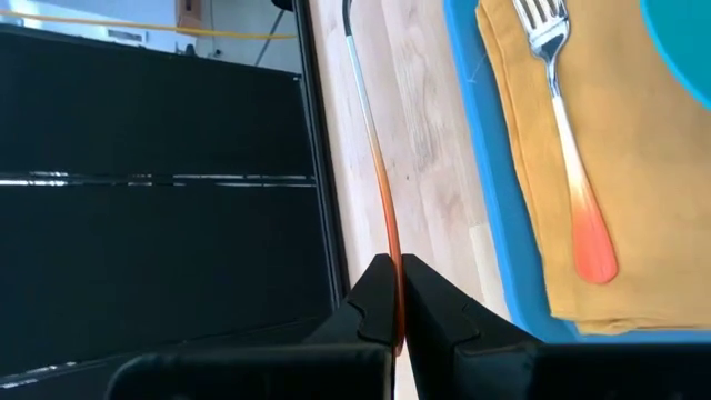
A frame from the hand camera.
Distance of the spot at pixel x=539, y=298 from the lens? Answer in cm.
=> about 22.0 cm
Range to the spot at pixel x=194, y=66? Answer in cm.
=> about 223.9 cm
How far from the camera would you say the spot at pixel x=514, y=126 is? Answer in cm.
=> about 23.6 cm
please estimate depth for the spot at pixel x=491, y=85
Answer in cm.
=> about 25.5 cm
What's the range from the camera to the spot at pixel x=496, y=166? Answer in cm.
=> about 24.3 cm
Compared with the spot at pixel x=196, y=141, is the spot at pixel x=332, y=319 farther from the camera? Reply YES or NO.
=> NO
What is the Euclidean distance between the spot at pixel x=194, y=66 and the spot at pixel x=539, y=298? Answer in cm.
=> about 249.3 cm
